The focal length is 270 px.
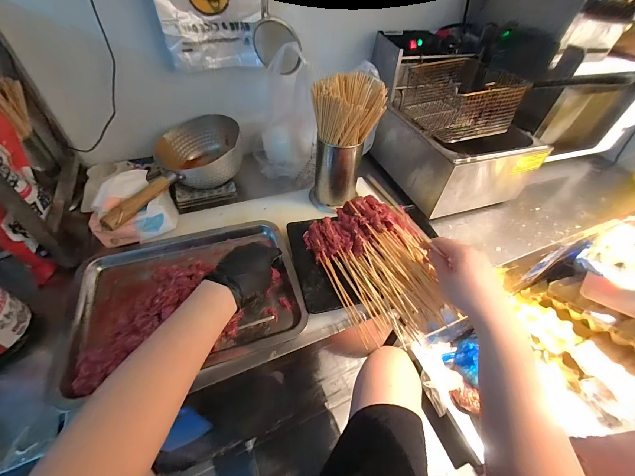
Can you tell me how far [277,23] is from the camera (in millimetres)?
602

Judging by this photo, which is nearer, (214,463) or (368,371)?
(368,371)

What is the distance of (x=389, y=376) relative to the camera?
2.068 feet

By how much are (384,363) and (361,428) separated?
0.515ft

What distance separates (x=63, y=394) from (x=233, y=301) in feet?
0.826

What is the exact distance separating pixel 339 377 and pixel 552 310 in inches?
30.25

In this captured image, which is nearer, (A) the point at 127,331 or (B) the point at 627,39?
(A) the point at 127,331

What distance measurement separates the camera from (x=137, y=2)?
20.13 inches

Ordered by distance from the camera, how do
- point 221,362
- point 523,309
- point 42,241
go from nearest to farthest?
point 221,362, point 42,241, point 523,309

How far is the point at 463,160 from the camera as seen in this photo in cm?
53.8

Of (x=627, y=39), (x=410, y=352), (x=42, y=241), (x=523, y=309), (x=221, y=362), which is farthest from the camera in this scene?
(x=410, y=352)

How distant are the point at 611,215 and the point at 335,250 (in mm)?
833

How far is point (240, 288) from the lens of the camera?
0.361m

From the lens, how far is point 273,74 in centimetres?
53.4

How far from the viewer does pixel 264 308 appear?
46.0 cm

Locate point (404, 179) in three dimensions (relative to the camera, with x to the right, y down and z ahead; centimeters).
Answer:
(22.6, -15.2, 70.7)

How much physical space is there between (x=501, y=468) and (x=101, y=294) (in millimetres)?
607

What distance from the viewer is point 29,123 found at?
52.2 cm

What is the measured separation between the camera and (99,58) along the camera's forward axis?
555 millimetres

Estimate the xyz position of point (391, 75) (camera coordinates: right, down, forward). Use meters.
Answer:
(0.178, -0.390, 0.654)

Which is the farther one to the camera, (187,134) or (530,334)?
(530,334)

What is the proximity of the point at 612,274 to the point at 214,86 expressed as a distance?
111.4cm

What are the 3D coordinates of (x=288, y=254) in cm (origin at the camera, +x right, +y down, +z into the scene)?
(-5.4, 3.1, 51.7)
